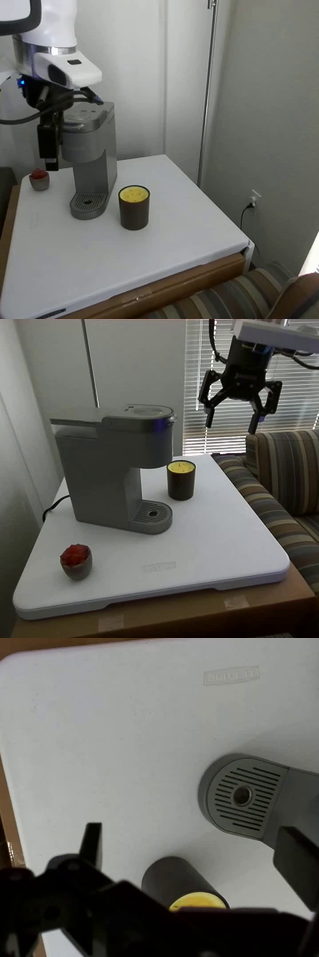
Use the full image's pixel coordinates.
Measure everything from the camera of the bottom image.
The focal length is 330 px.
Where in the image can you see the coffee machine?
(318,806)

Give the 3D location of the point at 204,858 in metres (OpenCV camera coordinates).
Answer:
(0.066, 0.091, 0.495)

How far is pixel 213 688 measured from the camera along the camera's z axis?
0.437 metres

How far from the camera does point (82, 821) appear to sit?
0.430 meters

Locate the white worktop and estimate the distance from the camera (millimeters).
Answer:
(114,749), 419 millimeters

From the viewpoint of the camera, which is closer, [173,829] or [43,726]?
[43,726]

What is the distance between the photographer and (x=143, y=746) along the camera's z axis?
0.429 meters

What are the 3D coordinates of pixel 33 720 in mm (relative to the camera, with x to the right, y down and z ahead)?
(-153, -94, 385)

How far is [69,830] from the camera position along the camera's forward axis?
0.428 meters

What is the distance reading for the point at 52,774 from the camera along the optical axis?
0.405 metres

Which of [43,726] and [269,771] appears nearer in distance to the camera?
[43,726]

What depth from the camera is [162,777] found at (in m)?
0.446

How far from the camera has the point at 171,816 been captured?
1.522 ft

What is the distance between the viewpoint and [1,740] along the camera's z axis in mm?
383

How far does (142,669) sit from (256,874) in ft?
1.149

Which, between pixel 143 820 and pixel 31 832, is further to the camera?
pixel 143 820

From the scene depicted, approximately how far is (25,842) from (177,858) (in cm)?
21.5

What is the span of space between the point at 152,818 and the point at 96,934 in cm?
36.0

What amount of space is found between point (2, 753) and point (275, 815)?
14.38 inches
